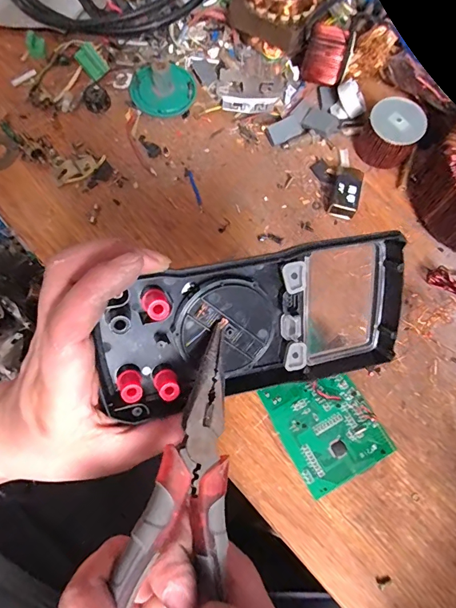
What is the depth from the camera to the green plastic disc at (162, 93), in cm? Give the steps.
Opposite edges: (128, 90), (196, 90)
Actual size parallel to the image plane ≈ 7.0 cm
Apparent size = 196 - 128 = 68 px
Focal length ≈ 400 px
Depth = focal length · actual size / apparent size = 400 · 7.0 / 68 = 41.2 cm
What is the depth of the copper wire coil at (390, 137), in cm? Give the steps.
Opposite edges: (410, 100), (371, 166)
Actual size parallel to the image plane ≈ 7.4 cm
Apparent size = √((410 - 371)² + (166 - 100)²) = 77 px
Depth = focal length · actual size / apparent size = 400 · 7.4 / 77 = 38.4 cm
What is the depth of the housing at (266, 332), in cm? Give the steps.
Opposite edges: (96, 357), (404, 286)
Actual size parallel to the image plane ≈ 17.5 cm
Apparent size = √((404 - 96)² + (357 - 286)²) = 316 px
Depth = focal length · actual size / apparent size = 400 · 17.5 / 316 = 22.2 cm
